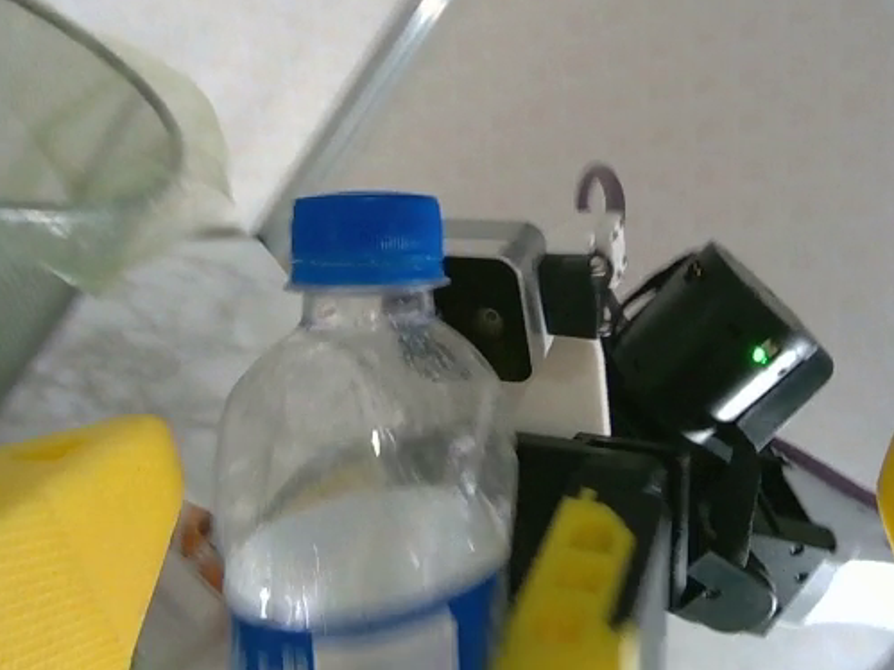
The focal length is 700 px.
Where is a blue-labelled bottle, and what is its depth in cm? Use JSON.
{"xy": [368, 464], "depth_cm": 12.6}
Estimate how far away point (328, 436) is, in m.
0.127
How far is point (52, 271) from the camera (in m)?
0.345
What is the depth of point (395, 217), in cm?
13.5
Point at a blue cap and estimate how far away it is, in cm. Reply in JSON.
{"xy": [355, 237], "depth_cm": 13.2}
